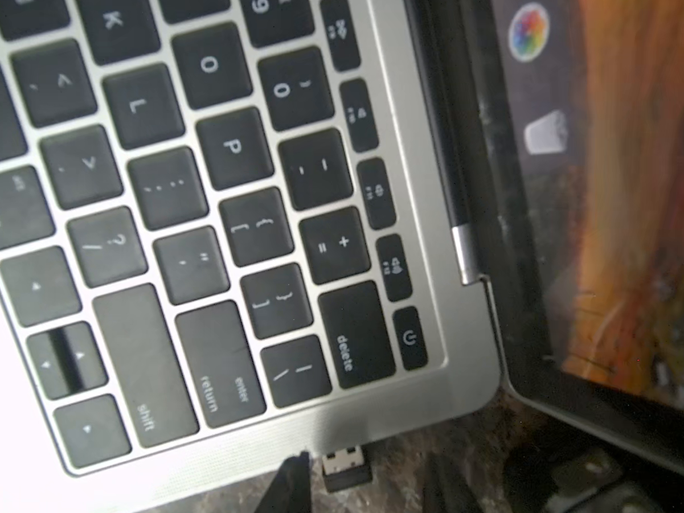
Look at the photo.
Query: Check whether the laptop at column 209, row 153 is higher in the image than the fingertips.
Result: Yes.
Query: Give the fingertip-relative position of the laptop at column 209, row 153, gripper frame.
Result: 4 centimeters to the left / 7 centimeters up / 3 centimeters forward.
